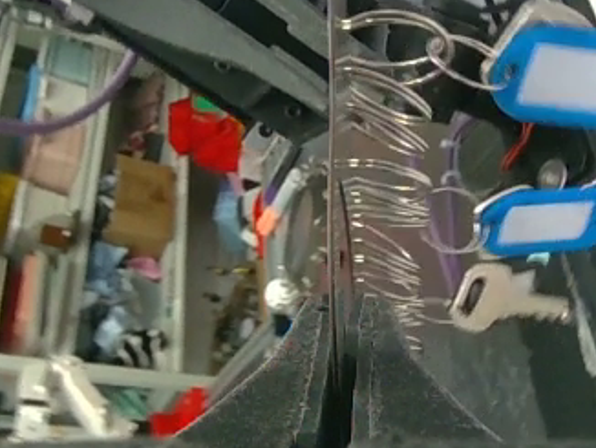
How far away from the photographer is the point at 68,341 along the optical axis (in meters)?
2.058

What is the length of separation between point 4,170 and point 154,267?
59.1cm

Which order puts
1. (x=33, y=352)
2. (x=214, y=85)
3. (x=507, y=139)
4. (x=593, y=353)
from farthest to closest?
(x=33, y=352), (x=507, y=139), (x=593, y=353), (x=214, y=85)

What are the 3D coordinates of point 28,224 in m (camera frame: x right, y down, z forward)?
(-0.824, -0.001, 2.322)

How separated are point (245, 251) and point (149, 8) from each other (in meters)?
2.418

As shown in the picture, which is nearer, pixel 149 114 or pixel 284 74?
pixel 284 74

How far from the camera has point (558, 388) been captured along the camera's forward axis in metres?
0.471

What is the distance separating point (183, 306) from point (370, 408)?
227.7cm

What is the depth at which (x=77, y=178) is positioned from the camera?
2.454m

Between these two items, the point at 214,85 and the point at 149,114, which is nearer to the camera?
the point at 214,85

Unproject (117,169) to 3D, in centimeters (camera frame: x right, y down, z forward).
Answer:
(-59.3, -18.4, 247.9)

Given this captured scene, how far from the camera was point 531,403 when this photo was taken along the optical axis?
49.2 cm

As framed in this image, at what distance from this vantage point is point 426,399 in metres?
0.085

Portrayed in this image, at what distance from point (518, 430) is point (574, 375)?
2.65 inches

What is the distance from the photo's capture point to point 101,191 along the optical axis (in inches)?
95.95

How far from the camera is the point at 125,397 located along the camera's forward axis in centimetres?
212.0

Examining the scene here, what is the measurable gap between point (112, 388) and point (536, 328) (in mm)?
1772

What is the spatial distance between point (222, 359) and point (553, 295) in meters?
2.124

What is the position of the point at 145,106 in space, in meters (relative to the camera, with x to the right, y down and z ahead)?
(-0.588, -0.458, 2.887)

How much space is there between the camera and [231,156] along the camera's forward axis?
2.674 meters

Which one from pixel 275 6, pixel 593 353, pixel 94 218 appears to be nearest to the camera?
pixel 275 6

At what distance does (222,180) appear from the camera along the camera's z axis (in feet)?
9.017
